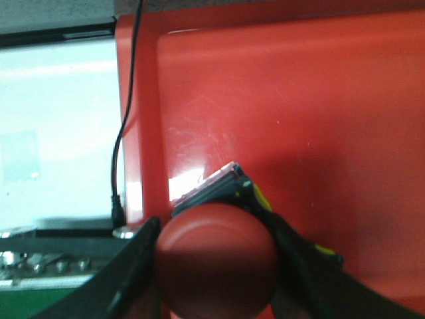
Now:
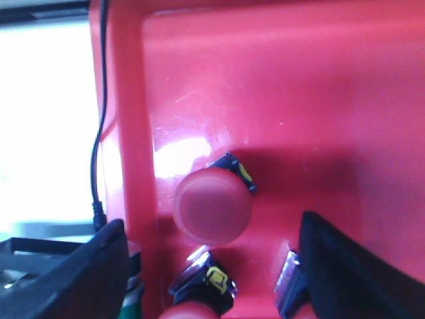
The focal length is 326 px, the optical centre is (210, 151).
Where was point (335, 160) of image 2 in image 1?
[326, 152]
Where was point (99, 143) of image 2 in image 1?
[121, 139]
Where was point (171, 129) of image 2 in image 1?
[182, 129]
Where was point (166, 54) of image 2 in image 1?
[177, 66]
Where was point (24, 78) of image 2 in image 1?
[54, 89]
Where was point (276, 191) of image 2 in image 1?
[276, 181]
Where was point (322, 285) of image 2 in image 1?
on the gripper
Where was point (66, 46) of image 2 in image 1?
[92, 61]
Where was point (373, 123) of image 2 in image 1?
[357, 120]
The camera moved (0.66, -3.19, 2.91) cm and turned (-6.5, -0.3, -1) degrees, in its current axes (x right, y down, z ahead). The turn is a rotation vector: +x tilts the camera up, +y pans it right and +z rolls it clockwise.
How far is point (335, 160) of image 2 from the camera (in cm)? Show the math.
In image 1: (326, 152)
Lens distortion: small
With the camera's turn undone = (326, 152) rotated by (6.5, 0.3, 1) degrees = (329, 117)
Disparity in y = 117 − 160 = -43 px
Pixels from centre = 117 − 151 = -34 px
Depth = (focal length × move down − pixels from centre × move ahead) / disparity = (326 × (-3.19) − (-34) × 2.91) / (-43) = (-1039.94 − (-98.94)) / (-43) = -941 / (-43) = 21.9 cm
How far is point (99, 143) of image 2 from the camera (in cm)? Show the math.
In image 1: (121, 139)
Lens distortion: small
With the camera's turn undone = (121, 139) rotated by (6.5, 0.3, 1) degrees = (122, 100)
Disparity in y = 100 − 143 = -43 px
Pixels from centre = 100 − 151 = -51 px
Depth = (focal length × move down − pixels from centre × move ahead) / disparity = (326 × (-3.19) − (-51) × 2.91) / (-43) = (-1039.94 − (-148.41)) / (-43) = -891.53 / (-43) = 20.7 cm
